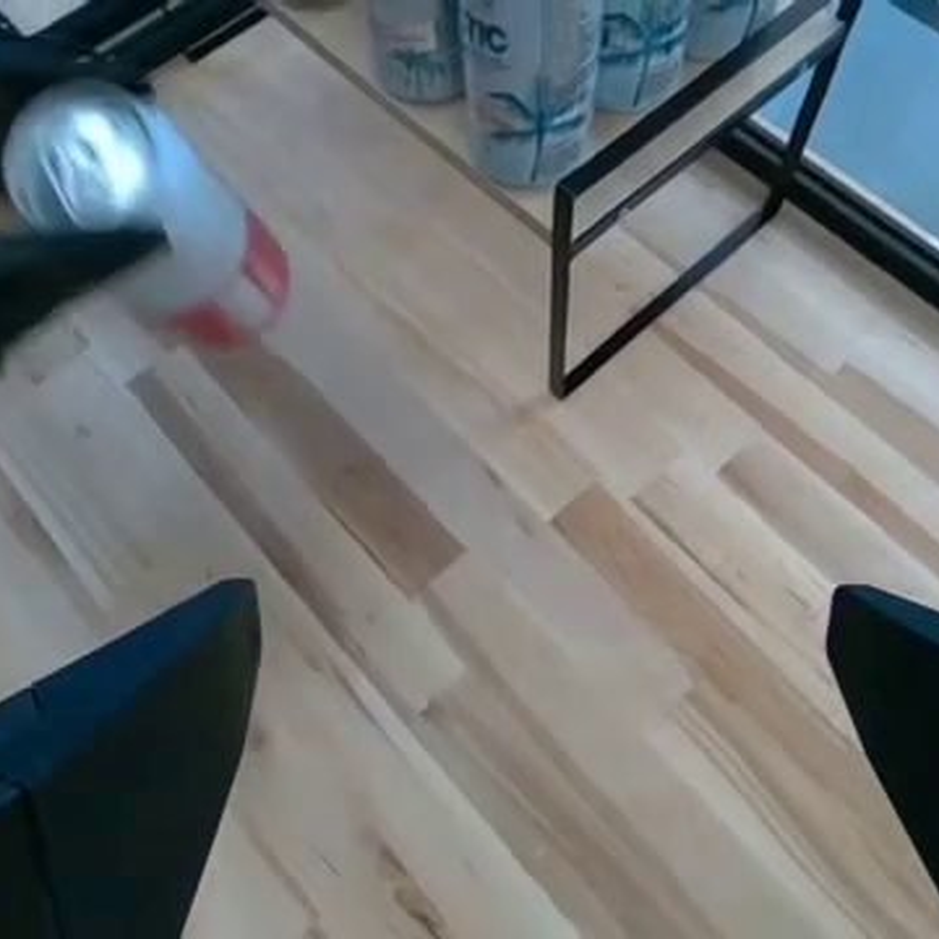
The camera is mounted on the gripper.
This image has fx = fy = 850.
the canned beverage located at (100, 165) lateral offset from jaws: left 14 centimeters
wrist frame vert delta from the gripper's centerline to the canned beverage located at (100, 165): up 5 centimeters
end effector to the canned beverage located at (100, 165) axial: 20 centimeters
